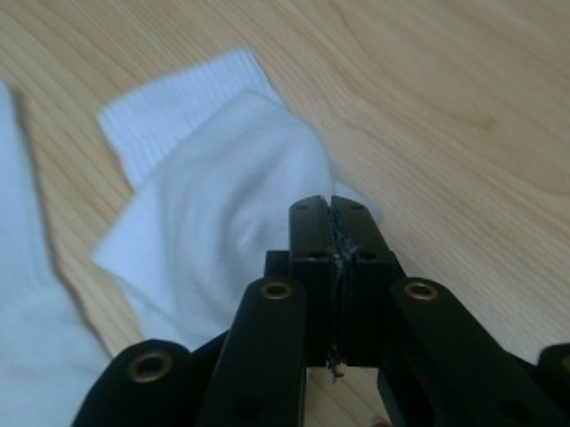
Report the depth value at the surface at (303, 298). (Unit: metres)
0.071 metres
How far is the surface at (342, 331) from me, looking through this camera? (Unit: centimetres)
8.2 centimetres
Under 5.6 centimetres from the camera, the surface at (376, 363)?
nope
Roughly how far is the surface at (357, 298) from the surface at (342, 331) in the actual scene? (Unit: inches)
0.4 inches
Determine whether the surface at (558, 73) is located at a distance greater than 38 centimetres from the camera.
nope
